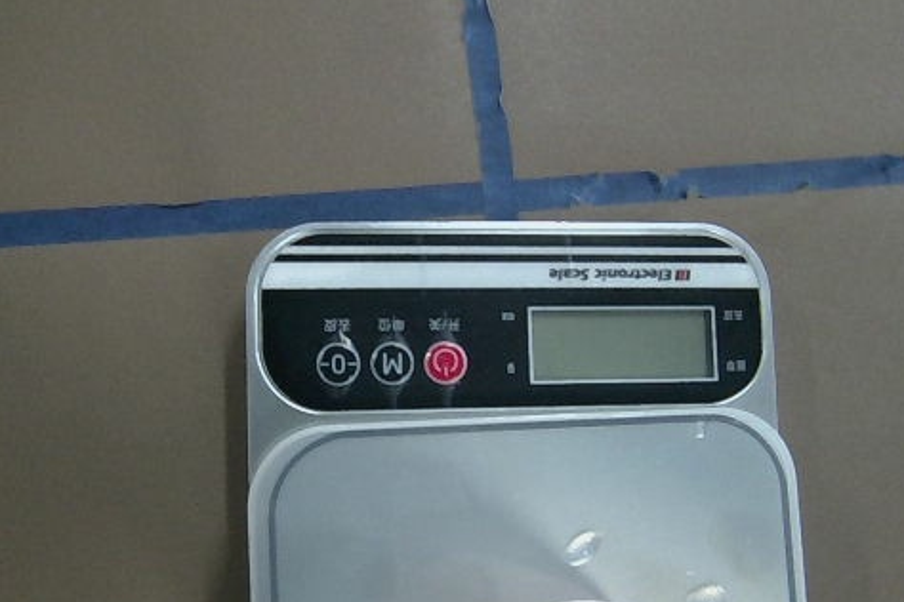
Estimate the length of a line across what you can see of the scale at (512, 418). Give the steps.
True size ~ 14.2 cm
Edge pixels: (250, 533), (797, 520)
Apparent size = sqrt((797 - 250)**2 + (533 - 520)**2) = 547 px
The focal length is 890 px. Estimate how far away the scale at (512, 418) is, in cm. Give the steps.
Distance from the camera = focal length * true size / apparent size = 890 * 14.2 / 547 = 23.1 cm
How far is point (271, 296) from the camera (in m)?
0.237
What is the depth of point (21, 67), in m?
0.254
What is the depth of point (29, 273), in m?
0.251
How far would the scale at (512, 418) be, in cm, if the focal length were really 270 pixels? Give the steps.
Distance from the camera = focal length * true size / apparent size = 270 * 14.2 / 547 = 7.0 cm
